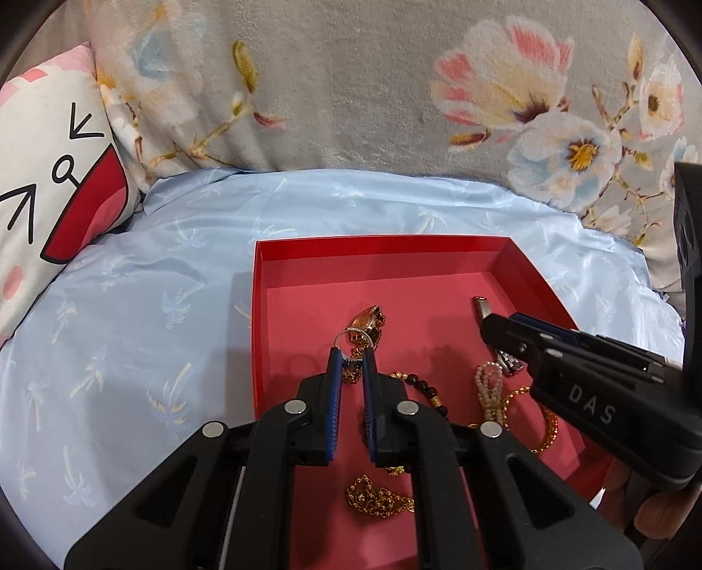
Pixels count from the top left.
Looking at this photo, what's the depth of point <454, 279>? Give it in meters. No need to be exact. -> 0.25 meters
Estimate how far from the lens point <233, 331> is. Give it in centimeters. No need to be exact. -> 19 centimeters
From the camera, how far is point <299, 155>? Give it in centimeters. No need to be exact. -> 32 centimeters
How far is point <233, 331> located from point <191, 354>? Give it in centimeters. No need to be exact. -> 4 centimeters
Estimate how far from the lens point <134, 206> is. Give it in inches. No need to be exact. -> 12 inches
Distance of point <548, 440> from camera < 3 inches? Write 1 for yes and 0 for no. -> 0
